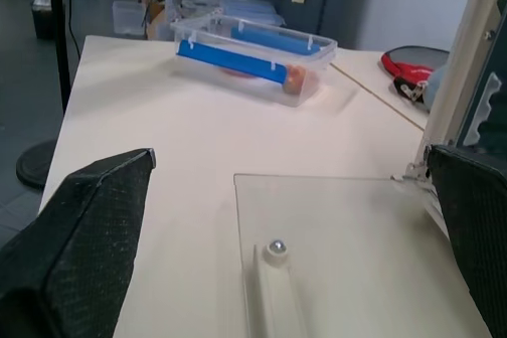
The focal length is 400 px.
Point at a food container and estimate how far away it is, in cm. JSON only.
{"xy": [266, 61], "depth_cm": 45.5}
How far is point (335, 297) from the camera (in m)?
0.228
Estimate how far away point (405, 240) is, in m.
0.281
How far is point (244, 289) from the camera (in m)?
0.224
